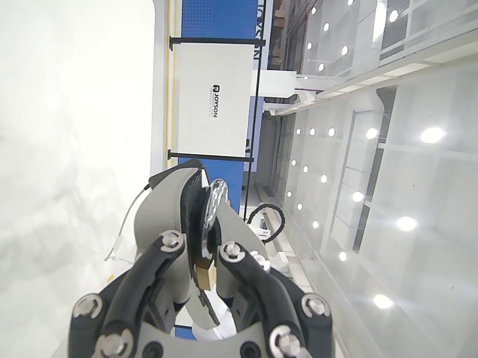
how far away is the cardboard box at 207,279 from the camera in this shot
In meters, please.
0.119

